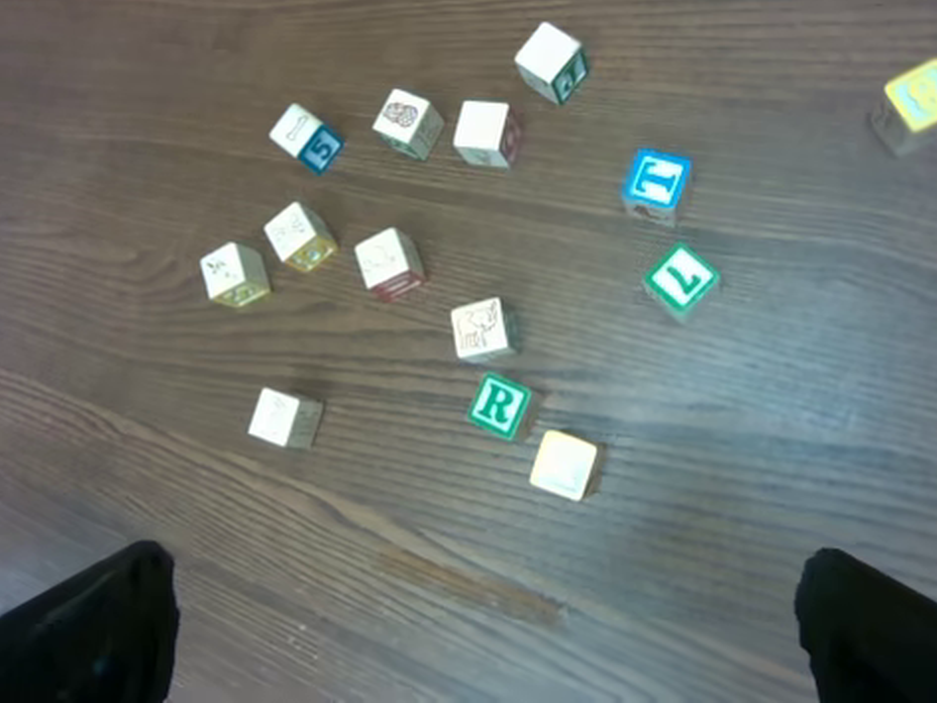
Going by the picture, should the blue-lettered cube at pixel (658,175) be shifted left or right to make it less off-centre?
Left.

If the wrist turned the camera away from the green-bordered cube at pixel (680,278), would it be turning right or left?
Left.

